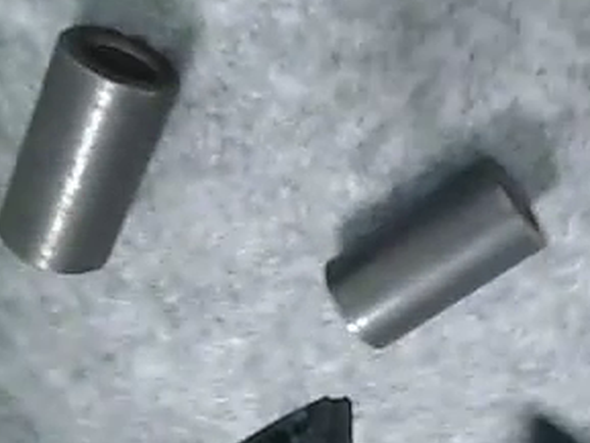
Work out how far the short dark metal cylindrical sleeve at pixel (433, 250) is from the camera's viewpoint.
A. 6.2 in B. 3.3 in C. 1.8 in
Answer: A
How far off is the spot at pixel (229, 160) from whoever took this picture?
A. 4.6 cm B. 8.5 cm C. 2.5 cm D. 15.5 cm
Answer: D
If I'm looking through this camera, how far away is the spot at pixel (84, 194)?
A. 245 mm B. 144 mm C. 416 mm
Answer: B
